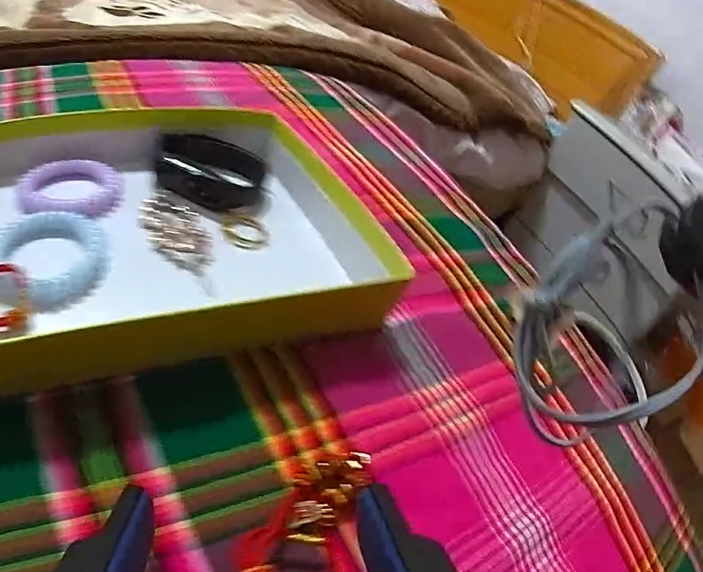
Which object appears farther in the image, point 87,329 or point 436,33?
point 436,33

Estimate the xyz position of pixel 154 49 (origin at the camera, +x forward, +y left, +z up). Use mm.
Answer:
(475, 209, 286)

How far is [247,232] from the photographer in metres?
0.23

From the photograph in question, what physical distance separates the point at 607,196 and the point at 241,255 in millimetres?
865

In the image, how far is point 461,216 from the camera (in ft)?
1.14

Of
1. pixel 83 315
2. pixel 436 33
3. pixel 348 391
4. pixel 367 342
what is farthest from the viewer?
pixel 436 33

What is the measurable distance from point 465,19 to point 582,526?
5.292ft

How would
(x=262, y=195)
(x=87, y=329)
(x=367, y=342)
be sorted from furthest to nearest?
(x=262, y=195) → (x=367, y=342) → (x=87, y=329)

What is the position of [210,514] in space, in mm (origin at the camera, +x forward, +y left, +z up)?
(131, 42, -70)

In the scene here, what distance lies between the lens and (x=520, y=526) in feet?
0.57

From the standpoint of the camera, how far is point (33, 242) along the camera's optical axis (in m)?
0.18

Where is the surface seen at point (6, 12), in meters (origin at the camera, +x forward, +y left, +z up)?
(0.613, 0.584, 0.559)

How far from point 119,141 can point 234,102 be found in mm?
145

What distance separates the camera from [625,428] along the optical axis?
0.842 feet

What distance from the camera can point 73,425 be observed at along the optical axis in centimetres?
13.2

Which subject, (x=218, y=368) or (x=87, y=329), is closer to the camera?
(x=87, y=329)

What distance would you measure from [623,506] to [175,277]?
0.830ft

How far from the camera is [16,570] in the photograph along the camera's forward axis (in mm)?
92

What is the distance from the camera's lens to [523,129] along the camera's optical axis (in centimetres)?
84.1

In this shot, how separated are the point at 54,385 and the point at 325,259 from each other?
0.479 ft

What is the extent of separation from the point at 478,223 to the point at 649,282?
0.69m

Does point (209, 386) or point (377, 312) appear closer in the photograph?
point (209, 386)

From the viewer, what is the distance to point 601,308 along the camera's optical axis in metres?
0.91
